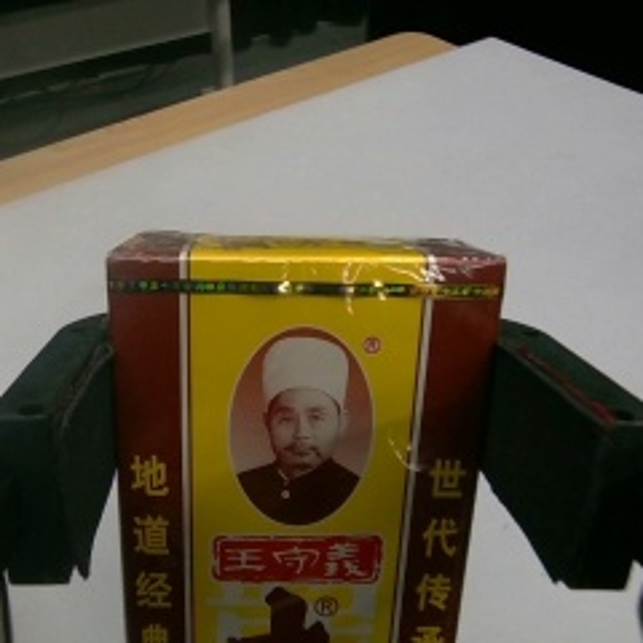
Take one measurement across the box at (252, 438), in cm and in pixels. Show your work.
Real size ~ 5.5 cm
Endpoints: (119, 438), (478, 438)
Size in the image = 478 - 119 = 359 px
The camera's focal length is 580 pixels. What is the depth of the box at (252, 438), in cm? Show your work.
Depth = focal length * real size / size in the image = 580 * 5.5 / 359 = 8.9 cm
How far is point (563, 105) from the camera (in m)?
0.425
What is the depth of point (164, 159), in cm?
39.5
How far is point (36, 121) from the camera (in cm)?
168.4
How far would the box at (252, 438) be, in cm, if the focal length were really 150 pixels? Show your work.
Depth = focal length * real size / size in the image = 150 * 5.5 / 359 = 2.3 cm
